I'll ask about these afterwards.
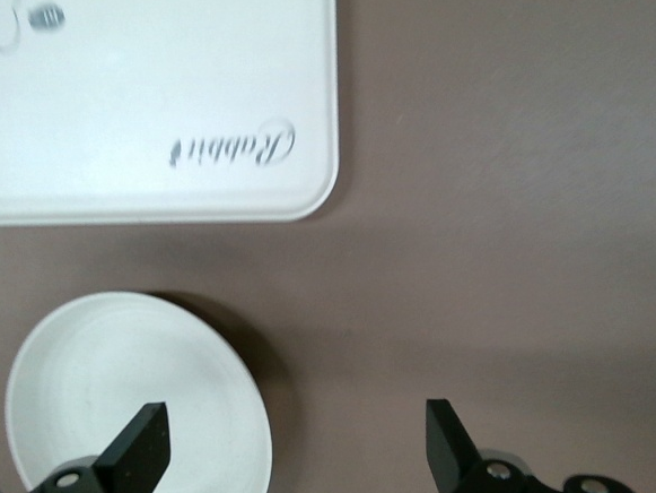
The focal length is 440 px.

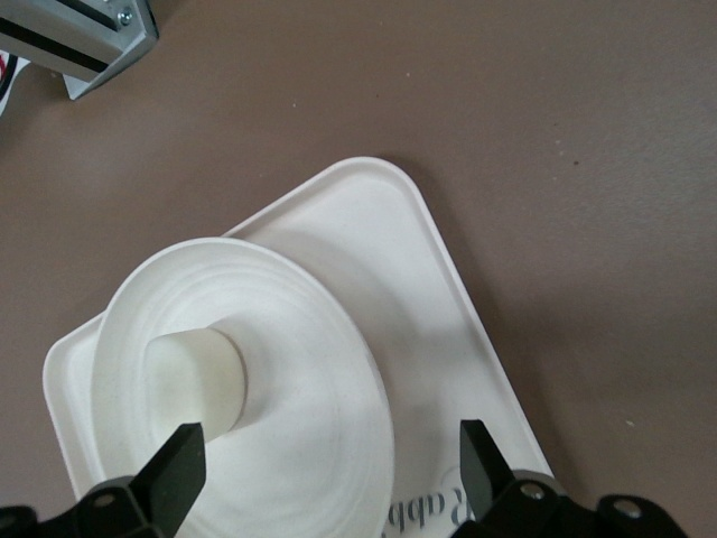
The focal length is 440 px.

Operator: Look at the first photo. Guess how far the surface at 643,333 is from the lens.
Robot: 24.6 centimetres
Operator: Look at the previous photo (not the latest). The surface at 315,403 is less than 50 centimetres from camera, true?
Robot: yes
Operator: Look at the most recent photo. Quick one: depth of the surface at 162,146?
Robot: 27.3 centimetres
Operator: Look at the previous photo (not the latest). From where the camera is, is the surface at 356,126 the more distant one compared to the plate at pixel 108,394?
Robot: no
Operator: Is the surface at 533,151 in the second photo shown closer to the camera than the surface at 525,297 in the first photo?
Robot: yes
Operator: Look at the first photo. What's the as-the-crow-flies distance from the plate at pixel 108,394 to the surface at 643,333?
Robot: 34.9 centimetres
